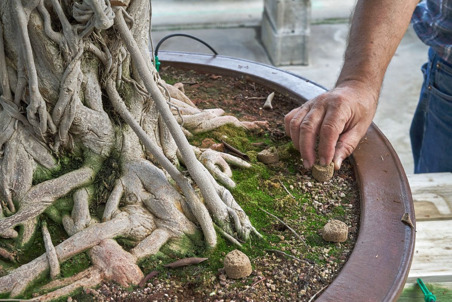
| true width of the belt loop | 1.4 centimeters |
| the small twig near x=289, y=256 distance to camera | 81.3 centimeters |
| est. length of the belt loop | 6.6 centimeters |
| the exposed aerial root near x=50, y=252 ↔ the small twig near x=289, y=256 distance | 29.4 centimeters |
